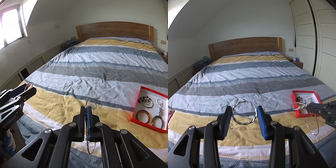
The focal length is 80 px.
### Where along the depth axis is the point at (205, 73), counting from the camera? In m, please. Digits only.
1.10

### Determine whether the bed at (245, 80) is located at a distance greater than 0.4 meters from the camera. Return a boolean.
true

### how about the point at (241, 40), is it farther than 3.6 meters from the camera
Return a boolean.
false

